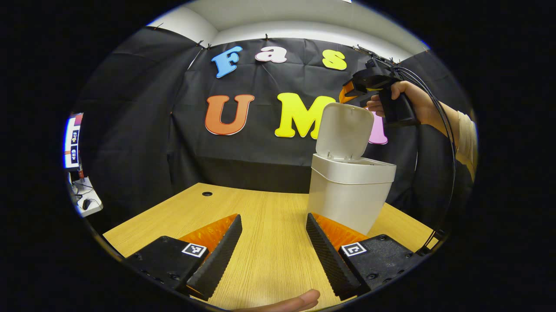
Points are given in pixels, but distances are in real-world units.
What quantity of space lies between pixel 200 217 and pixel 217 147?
0.455 meters

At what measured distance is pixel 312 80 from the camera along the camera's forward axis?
71.5 cm

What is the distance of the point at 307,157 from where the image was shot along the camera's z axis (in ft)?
2.419

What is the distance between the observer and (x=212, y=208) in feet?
1.498

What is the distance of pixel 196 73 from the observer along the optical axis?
0.673 metres

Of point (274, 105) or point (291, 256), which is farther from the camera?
point (274, 105)

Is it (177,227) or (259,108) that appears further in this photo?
(259,108)

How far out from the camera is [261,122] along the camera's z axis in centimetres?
72.5

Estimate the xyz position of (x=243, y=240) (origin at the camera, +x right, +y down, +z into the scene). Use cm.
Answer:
(-9.0, 25.0, 31.0)

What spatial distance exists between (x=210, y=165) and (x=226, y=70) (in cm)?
70.0

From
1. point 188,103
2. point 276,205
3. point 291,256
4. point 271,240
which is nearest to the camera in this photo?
point 291,256

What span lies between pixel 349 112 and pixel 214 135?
671 millimetres

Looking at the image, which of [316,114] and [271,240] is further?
[316,114]

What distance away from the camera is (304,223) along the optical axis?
1.370 ft

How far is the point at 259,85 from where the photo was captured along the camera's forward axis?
28.08 inches

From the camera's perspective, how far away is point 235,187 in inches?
29.19

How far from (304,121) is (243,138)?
1.140 ft

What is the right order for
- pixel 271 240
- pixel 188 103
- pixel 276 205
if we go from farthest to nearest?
1. pixel 188 103
2. pixel 276 205
3. pixel 271 240

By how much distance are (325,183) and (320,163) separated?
63 mm

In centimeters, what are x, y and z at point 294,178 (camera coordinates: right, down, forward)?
(9.8, 11.7, 72.7)

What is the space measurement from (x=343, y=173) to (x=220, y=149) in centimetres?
65.7

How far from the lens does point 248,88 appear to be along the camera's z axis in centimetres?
71.2

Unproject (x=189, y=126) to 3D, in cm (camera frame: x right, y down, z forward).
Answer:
(-52.5, -22.5, 70.2)
